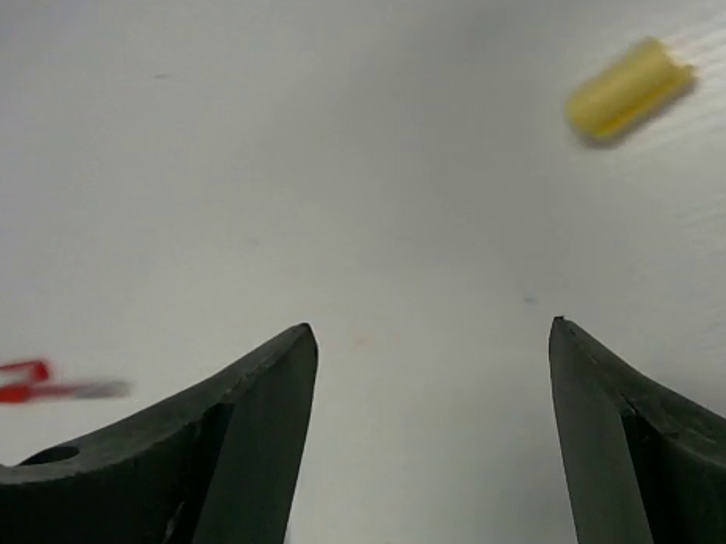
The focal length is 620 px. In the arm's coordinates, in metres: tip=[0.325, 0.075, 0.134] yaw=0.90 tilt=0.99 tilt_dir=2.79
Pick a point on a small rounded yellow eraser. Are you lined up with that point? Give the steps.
Small rounded yellow eraser: at (646, 79)
Going straight down, the gripper lands at: (558, 314)
Error right in the picture ≈ 0.039 m
Error up in the picture ≈ 0.082 m
Picture right, in the arm's axes = (cos(yaw), sin(yaw)) = (cos(0.90), sin(0.90)) = (0.622, 0.783)
Picture up, in the arm's axes = (-sin(yaw), cos(yaw)) = (-0.783, 0.622)
Move = error right × picture right + error up × picture up = 0.039 × (0.622, 0.783) + 0.082 × (-0.783, 0.622) = (-0.040, 0.082) m
Target = tip + move = (0.325, 0.075) + (-0.040, 0.082) = (0.285, 0.157) m
Distance to move = √((-0.040)² + 0.082²) = 0.091 m
Lined up (within 0.02 m)? 0.091 ≥ 0.02, so no
